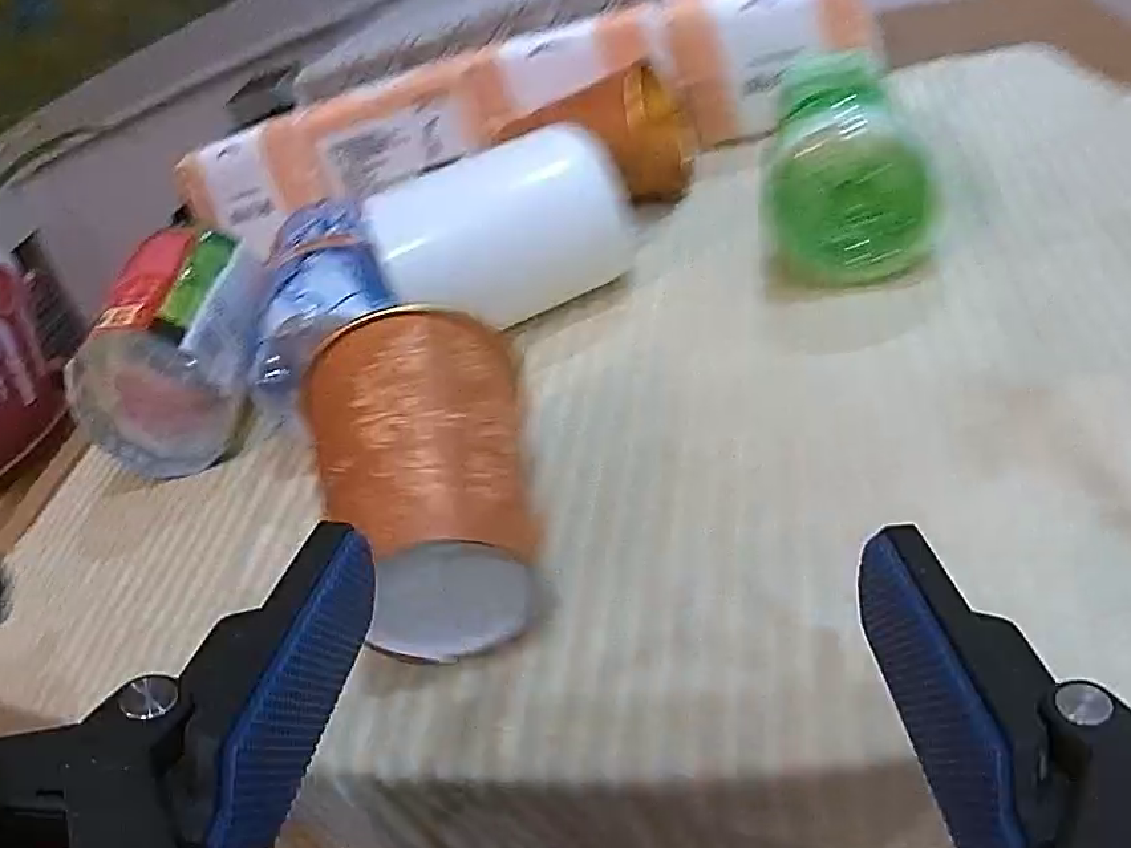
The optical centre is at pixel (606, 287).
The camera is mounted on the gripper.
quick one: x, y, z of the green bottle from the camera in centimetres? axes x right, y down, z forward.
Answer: (8.4, -4.7, 28.3)
